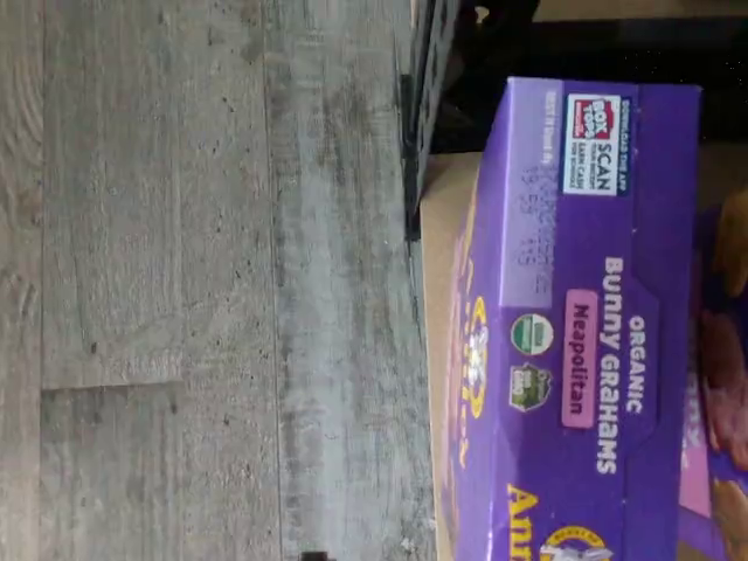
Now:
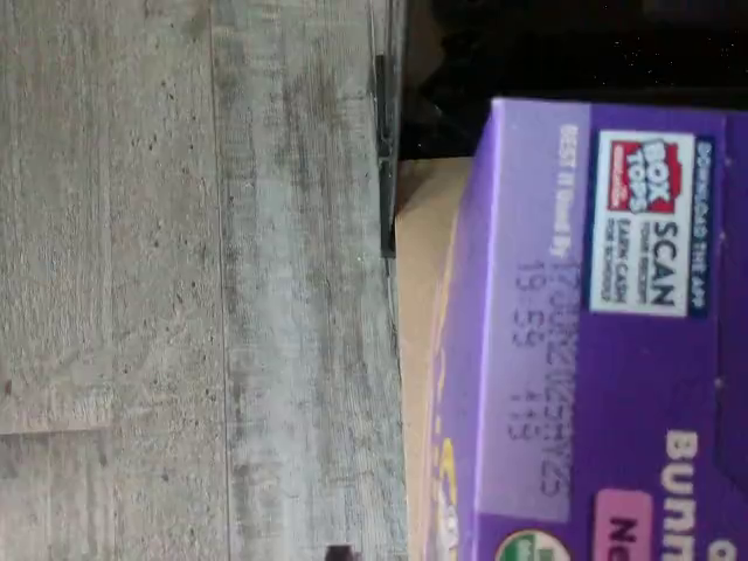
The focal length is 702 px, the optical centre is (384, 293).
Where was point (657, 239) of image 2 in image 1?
[600, 153]
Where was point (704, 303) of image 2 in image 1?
[625, 188]
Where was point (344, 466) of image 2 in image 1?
[374, 413]
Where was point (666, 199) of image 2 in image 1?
[605, 131]
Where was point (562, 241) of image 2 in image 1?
[548, 155]
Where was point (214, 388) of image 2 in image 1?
[266, 348]
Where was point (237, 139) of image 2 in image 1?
[285, 144]
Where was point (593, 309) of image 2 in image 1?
[565, 192]
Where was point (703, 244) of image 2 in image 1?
[625, 155]
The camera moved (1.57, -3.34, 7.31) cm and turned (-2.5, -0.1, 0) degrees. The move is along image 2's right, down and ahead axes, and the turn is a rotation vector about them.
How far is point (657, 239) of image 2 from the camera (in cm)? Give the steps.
Same point in image 1: (600, 153)
Lens distortion: small
With the camera's turn undone = (600, 153) rotated by (2.5, 0.1, 0) degrees = (603, 121)
Disparity in y = 121 - 239 = -118 px
Pixels from centre = 121 - 293 = -172 px
Depth = (focal length · move down - pixels from centre · move ahead) / disparity = (702 · (-3.34) - (-172) · 7.31) / (-118) = (-2344.68 - (-1257.32)) / (-118) = -1087.36 / (-118) = 9.2 cm
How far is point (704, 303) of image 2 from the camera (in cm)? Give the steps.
Same point in image 1: (625, 188)
Lens distortion: small
With the camera's turn undone = (625, 188) rotated by (2.5, 0.1, 0) degrees = (628, 156)
Disparity in y = 156 - 303 = -147 px
Pixels from centre = 156 - 293 = -137 px
Depth = (focal length · move down - pixels from centre · move ahead) / disparity = (702 · (-3.34) - (-137) · 7.31) / (-147) = (-2344.68 - (-1001.47)) / (-147) = -1343.21 / (-147) = 9.1 cm
